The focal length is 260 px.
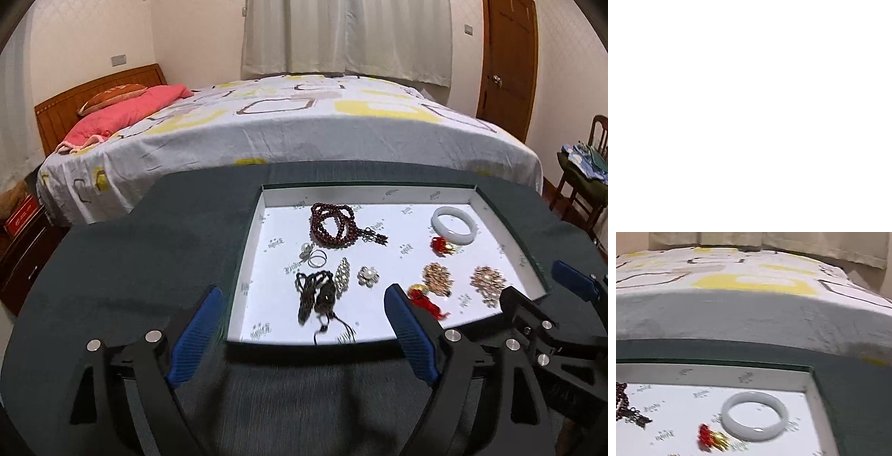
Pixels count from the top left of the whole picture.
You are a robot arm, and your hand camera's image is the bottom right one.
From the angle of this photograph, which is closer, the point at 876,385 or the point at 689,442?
the point at 689,442

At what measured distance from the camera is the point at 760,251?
1.73 metres

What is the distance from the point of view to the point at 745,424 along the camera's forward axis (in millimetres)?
251

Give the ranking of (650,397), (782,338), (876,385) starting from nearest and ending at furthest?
1. (650,397)
2. (876,385)
3. (782,338)

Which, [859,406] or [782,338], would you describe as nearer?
[859,406]

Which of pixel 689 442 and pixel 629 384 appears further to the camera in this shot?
pixel 629 384

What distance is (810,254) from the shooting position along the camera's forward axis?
172.3 centimetres

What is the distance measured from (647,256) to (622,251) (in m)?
0.59

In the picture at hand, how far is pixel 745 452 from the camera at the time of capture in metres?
0.22

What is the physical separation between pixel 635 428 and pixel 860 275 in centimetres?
192.3

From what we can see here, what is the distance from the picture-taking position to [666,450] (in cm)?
20.9

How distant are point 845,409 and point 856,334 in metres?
0.22

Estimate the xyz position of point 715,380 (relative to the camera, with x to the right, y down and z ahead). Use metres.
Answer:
(-0.045, 0.043, 0.305)

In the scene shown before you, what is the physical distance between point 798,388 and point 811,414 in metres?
0.04

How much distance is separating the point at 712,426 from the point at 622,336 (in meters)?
0.35

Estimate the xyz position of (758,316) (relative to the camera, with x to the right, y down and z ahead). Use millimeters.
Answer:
(8, -51, 483)

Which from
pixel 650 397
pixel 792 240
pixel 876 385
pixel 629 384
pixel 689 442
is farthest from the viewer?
pixel 792 240

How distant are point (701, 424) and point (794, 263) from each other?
115.8 cm

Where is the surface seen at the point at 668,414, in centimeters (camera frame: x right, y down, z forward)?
(-8.9, 7.1, 25.6)

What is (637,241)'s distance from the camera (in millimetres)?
1790

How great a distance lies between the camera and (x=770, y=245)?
1.74m

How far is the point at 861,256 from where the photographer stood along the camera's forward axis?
5.549ft

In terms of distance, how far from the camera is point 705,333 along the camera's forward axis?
49.0cm
